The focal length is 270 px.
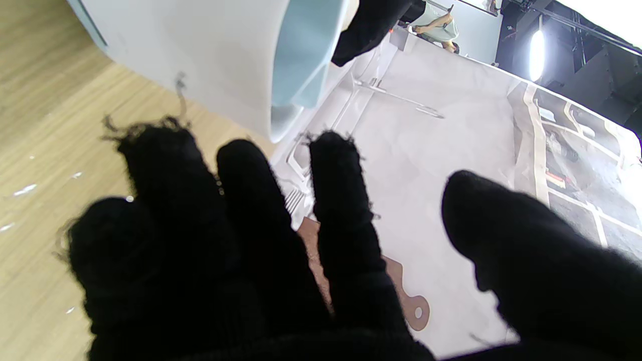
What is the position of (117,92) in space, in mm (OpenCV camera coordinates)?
(-128, -61, 180)

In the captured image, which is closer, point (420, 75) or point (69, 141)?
point (69, 141)

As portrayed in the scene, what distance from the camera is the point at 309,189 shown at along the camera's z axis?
674mm

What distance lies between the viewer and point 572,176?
0.85 meters

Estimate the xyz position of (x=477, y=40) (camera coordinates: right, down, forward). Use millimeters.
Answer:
(2624, -2286, 4301)

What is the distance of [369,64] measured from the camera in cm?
100.5

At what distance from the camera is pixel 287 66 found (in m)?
0.13

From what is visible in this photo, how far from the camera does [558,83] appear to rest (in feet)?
10.91

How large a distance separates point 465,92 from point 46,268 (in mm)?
1179

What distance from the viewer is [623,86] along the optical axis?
8.609 ft

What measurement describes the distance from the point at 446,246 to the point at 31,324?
685mm

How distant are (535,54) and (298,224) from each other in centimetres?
487.5

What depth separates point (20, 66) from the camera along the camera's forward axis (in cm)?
12.5

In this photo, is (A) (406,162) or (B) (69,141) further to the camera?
(A) (406,162)

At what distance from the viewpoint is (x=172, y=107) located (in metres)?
0.24

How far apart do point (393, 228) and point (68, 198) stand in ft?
1.94

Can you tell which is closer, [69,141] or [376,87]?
[69,141]

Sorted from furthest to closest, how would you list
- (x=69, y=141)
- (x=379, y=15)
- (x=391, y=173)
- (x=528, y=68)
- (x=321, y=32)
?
(x=528, y=68) → (x=391, y=173) → (x=379, y=15) → (x=69, y=141) → (x=321, y=32)

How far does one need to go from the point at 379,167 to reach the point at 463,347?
435mm

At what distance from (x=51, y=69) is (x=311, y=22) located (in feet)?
0.44

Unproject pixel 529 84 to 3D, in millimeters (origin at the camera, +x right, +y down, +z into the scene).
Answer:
(904, -419, 1127)

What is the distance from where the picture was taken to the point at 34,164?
0.501 ft

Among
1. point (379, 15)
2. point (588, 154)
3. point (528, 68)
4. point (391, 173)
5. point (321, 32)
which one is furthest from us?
point (528, 68)
